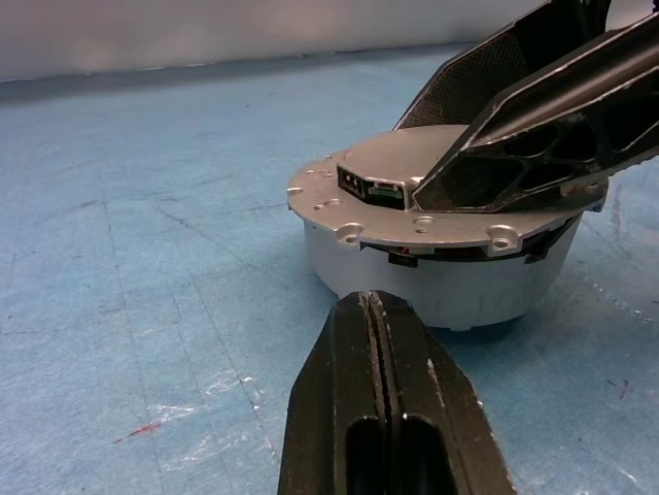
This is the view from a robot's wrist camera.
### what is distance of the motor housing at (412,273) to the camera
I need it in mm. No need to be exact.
103 mm

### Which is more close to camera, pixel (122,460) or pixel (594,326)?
pixel (122,460)

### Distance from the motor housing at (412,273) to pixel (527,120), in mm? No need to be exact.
43 mm

